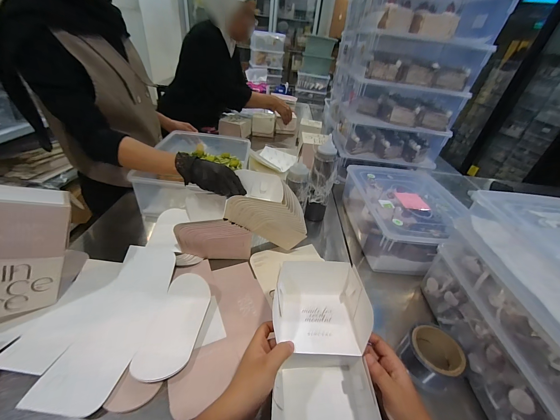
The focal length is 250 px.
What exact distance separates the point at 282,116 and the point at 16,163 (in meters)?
1.385

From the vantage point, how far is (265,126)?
1266 millimetres

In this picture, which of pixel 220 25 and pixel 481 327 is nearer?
pixel 481 327

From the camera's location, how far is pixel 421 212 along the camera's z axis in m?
0.712

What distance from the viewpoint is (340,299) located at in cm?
42.5

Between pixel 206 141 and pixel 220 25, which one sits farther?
pixel 220 25

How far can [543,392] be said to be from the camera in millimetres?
313

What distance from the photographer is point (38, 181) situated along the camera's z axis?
1.288 m

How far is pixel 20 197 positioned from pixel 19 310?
192 millimetres

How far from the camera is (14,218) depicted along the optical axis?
370mm

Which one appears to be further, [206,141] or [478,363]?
[206,141]

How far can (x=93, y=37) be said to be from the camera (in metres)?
0.604

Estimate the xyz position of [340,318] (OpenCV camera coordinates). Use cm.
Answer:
(9.6, 17.1, 38.9)

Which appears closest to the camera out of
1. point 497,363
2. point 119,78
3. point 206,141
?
point 497,363

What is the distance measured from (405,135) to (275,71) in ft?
5.679

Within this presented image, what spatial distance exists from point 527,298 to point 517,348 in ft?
0.248

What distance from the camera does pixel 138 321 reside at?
44.3cm

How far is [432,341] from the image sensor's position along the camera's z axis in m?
0.486

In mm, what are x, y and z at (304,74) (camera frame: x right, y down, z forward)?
(212, -1175, 2148)

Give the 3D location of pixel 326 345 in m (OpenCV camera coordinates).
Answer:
(0.066, 0.193, 0.353)

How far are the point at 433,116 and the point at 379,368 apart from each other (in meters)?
0.817

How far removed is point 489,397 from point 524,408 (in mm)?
51

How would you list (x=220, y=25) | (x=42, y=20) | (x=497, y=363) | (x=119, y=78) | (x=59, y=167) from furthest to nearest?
(x=59, y=167), (x=220, y=25), (x=119, y=78), (x=42, y=20), (x=497, y=363)
